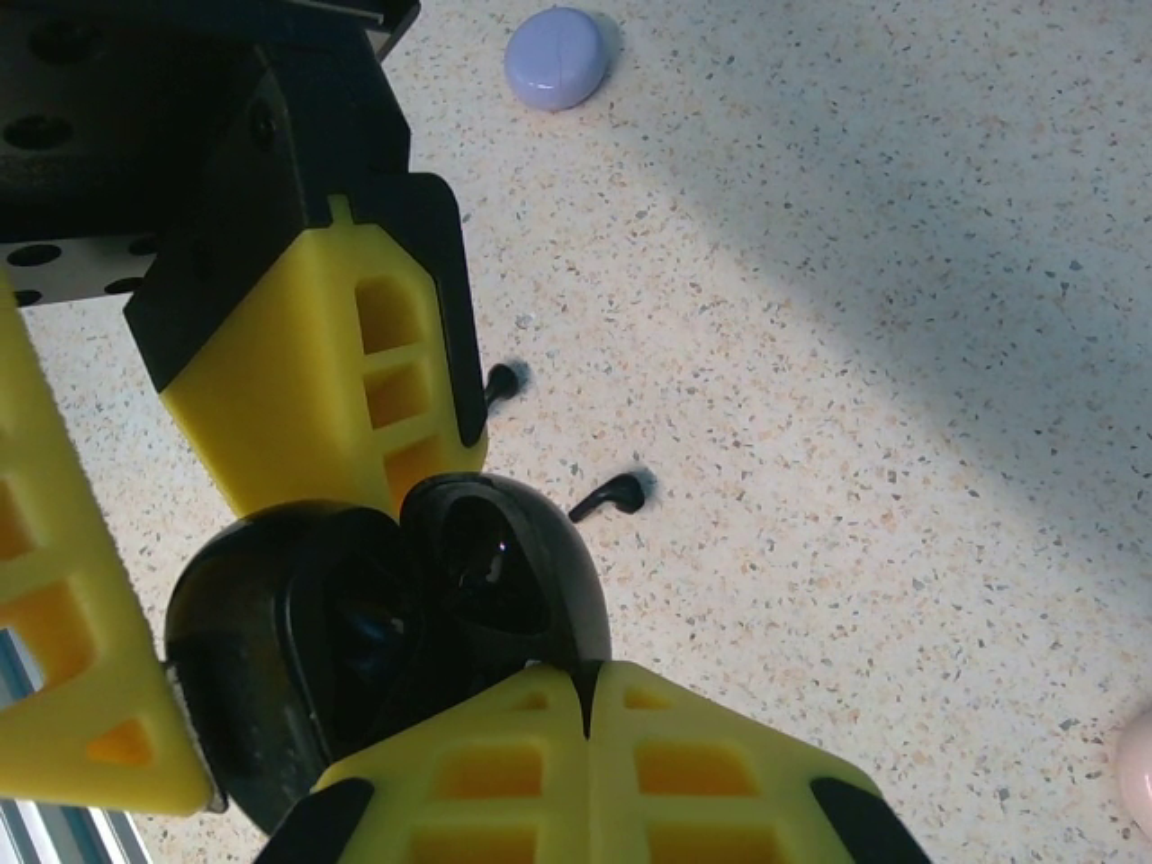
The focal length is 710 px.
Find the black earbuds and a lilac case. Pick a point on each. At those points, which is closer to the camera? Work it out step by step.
Black earbuds: at (618, 494), depth: about 27.9 cm
Lilac case: at (558, 56), depth: about 32.2 cm
Comparison: 27.9 < 32.2
Closer: black earbuds
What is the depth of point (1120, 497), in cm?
24.4
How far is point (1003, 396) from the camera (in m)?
0.260
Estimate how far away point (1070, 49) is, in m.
0.282
